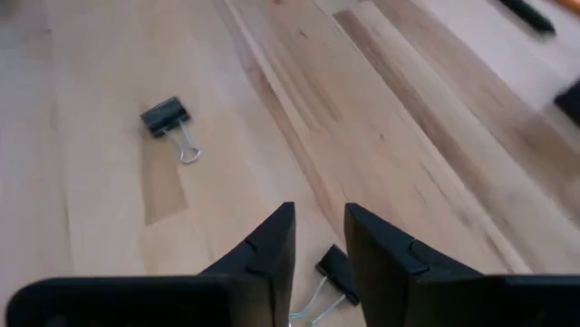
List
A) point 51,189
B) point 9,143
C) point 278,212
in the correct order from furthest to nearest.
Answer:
point 9,143 > point 51,189 > point 278,212

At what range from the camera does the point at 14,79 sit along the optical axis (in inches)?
10.72

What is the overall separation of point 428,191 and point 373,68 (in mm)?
116

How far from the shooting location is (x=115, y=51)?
0.282 meters

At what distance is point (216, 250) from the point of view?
19.2 centimetres

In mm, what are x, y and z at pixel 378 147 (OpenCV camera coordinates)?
(61, -12, 219)

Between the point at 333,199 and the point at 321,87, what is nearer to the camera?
the point at 333,199

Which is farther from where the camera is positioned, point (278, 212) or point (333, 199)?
point (333, 199)

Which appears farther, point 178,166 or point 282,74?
point 282,74

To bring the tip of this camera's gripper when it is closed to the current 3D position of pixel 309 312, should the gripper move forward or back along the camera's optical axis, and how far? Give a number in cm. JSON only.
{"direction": "forward", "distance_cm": 6.3}

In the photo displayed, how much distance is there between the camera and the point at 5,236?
8.03 inches

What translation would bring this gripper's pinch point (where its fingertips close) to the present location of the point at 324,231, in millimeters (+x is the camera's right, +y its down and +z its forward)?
(9, 26, 85)

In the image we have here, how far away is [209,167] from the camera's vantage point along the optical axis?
0.720 feet

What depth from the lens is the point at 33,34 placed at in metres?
0.299

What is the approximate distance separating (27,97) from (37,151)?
0.065 m

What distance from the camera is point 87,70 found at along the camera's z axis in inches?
10.73

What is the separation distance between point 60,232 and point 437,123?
286 millimetres

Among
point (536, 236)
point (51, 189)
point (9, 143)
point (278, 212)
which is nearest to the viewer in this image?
point (278, 212)

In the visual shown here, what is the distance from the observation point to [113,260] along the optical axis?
0.192m

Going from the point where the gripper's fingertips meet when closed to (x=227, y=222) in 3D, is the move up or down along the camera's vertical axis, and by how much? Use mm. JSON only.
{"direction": "down", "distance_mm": 21}

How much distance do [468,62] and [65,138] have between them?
0.345 metres

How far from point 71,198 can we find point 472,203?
11.23 inches

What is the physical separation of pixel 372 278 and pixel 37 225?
0.241 m

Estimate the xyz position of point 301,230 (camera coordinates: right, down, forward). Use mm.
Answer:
(4, 44, 195)

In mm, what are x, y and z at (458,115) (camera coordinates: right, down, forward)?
(126, -37, 228)

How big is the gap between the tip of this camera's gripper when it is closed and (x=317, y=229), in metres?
0.089

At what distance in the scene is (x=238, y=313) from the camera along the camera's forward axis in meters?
0.037
